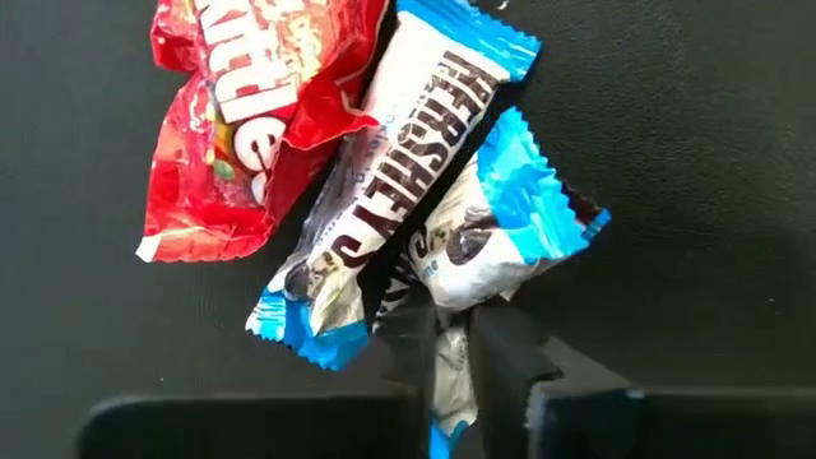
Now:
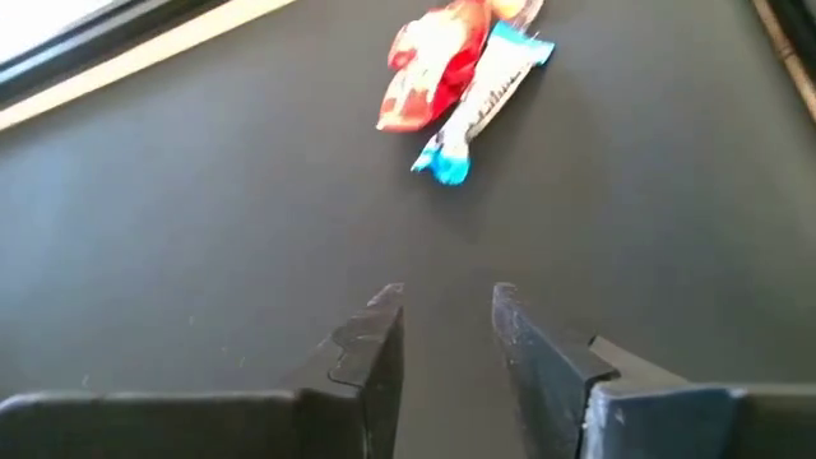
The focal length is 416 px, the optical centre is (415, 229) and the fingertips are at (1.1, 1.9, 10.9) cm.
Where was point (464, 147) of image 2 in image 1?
[352, 296]
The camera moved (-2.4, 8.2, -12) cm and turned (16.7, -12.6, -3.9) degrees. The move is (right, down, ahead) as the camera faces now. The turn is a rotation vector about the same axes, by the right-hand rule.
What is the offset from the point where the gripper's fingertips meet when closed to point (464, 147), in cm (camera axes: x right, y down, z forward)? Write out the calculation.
Match in image 1: (352, 296)
Lens distortion: small
With the camera's turn undone = (352, 296) rotated by (-16.7, 12.6, 3.9) degrees = (434, 428)
Disparity in y = 428 − 147 = 281 px
Pixels from centre = 428 − 229 = 199 px
Depth = (focal length × move down − pixels from centre × move ahead) / disparity = (416 × 8.2 − 199 × (-12)) / 281 = (3411.2 − (-2388)) / 281 = 5799.2 / 281 = 20.6 cm
Right of the camera = (x − centre x) × depth / focal length = (464 − 415) × 20.6 / 416 = 2.4 cm
Down from the camera = (y − centre y) × depth / focal length = (147 − 229) × 20.6 / 416 = -4.1 cm
From the fingertips = (right, down, depth) − fingertips = (2.4, -4.1, 20.6) − (1.1, 1.9, 10.9) = (1.3, -6.0, 9.7) cm
Between the fingers? no
